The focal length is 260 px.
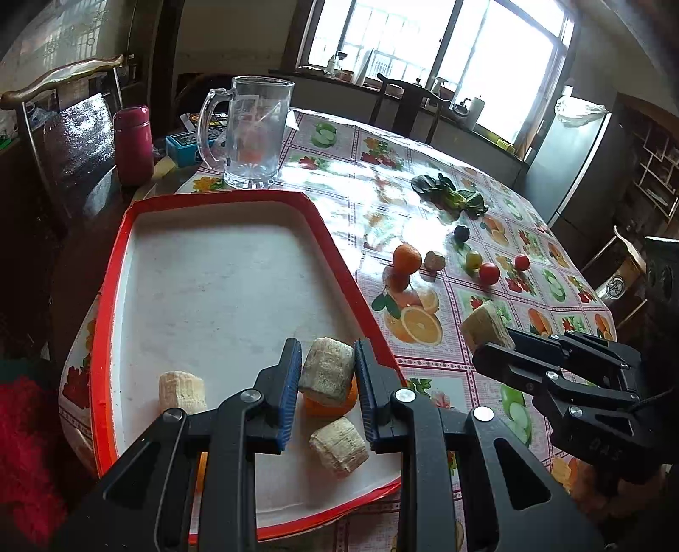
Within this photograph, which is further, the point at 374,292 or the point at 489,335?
the point at 374,292

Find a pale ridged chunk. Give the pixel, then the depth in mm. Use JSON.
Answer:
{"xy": [326, 376], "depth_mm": 104}

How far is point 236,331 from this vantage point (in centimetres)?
19.2

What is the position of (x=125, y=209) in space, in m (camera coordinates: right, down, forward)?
(-0.302, -0.104, 0.297)

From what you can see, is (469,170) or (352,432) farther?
(469,170)

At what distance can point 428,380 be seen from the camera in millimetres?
203

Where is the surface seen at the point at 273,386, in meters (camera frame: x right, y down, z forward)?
(-0.018, 0.037, 0.085)

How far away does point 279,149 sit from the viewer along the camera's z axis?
328 mm

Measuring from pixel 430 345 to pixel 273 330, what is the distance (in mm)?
145

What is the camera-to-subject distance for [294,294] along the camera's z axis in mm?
231

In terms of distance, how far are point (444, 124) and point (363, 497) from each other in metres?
1.812

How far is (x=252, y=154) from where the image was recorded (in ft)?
0.997

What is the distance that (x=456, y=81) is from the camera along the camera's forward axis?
48.60 inches

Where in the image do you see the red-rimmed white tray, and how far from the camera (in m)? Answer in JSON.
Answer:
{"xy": [127, 238], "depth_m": 0.202}

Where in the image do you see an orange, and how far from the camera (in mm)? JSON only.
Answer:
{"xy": [335, 406], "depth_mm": 105}

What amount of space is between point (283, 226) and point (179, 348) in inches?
6.88

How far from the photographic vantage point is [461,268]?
33.3 centimetres

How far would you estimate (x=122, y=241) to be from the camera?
0.621ft

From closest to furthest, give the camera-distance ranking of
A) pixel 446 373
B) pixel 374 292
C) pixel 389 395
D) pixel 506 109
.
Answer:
pixel 389 395 < pixel 446 373 < pixel 374 292 < pixel 506 109

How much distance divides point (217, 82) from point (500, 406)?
1.938 meters
